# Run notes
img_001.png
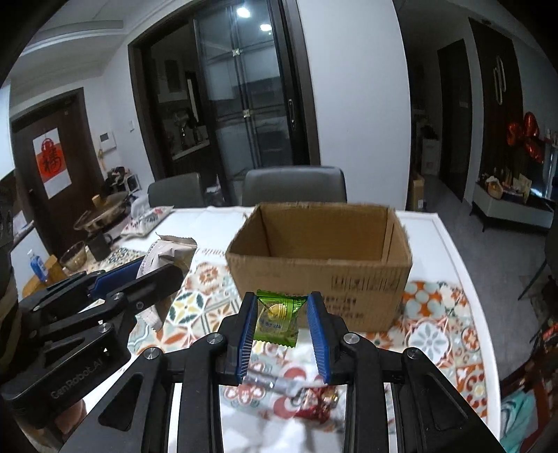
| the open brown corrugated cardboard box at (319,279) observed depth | 247 mm |
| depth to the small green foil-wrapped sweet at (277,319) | 130 mm |
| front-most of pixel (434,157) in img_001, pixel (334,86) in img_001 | pixel (334,86) in img_001 |
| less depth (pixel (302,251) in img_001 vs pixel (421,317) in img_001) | pixel (421,317) in img_001 |
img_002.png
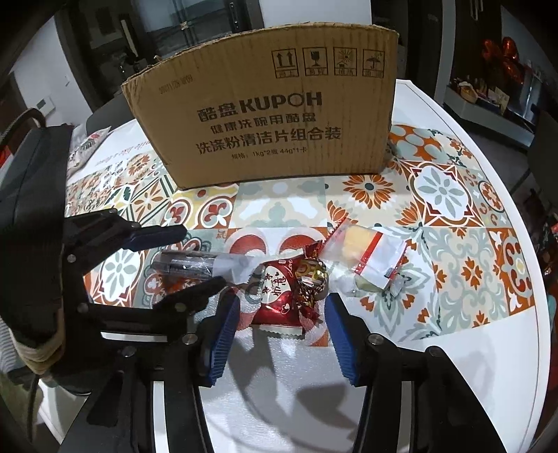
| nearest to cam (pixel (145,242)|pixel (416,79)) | pixel (145,242) |
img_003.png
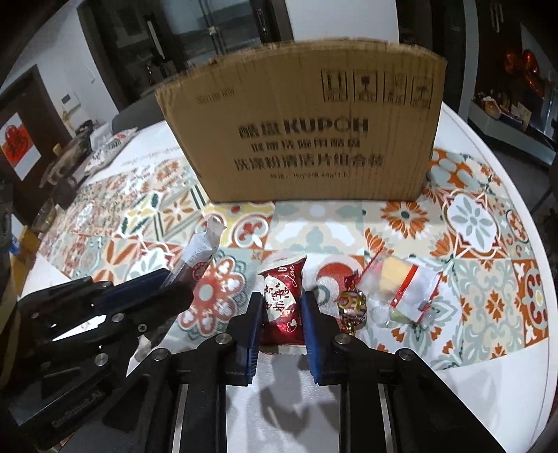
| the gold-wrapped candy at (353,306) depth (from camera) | 138 mm |
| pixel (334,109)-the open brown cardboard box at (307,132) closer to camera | pixel (334,109) |
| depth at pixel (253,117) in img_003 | 146 mm |
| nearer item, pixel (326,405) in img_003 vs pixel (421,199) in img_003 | pixel (326,405) in img_003 |
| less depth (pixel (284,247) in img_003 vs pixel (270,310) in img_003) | pixel (270,310) in img_003 |
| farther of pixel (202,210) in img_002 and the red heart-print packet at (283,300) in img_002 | pixel (202,210) in img_002 |
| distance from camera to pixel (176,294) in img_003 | 106 mm |
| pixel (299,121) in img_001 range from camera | 1276 mm |
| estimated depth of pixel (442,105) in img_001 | 2024 mm |
